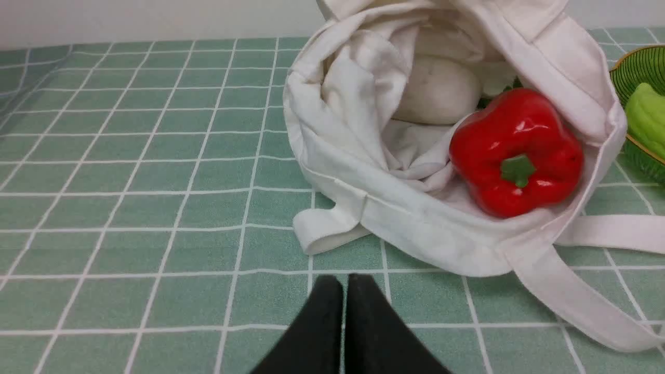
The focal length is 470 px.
**Question:** Work out how far the point at x=309, y=326 is from the point at x=281, y=101. (Unit: cm) Round it.
**Answer:** 39

**Question:** Work out how far the point at x=524, y=15 is from the point at x=28, y=223. (Unit: cm) Round it.
**Answer:** 37

**Question:** Work out how far the point at x=468, y=338 is from the point at x=547, y=155. (Unit: cm) Round it.
**Answer:** 12

**Question:** How much more remote from the camera is the point at x=281, y=101 than the point at x=48, y=171? (Unit: cm) Round it.
**Answer:** 7

**Question:** Find the distance between the point at x=524, y=15 and the camera. (Unit: cm) Round it.
**Answer:** 29

